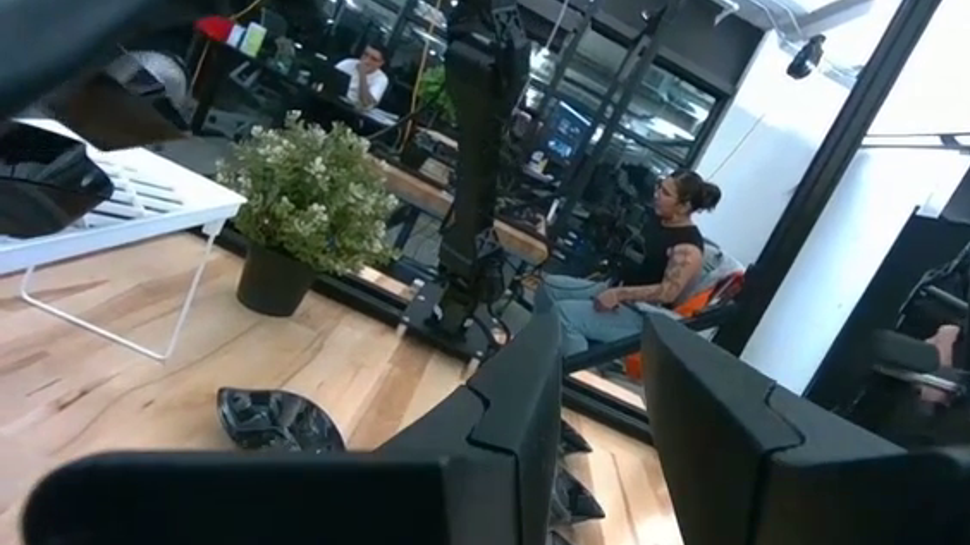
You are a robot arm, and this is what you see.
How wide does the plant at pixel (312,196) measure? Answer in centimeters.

15.5

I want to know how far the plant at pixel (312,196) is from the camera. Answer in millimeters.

562

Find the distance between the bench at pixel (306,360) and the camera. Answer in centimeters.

58.0

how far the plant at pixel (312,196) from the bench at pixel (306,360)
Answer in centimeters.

17.0

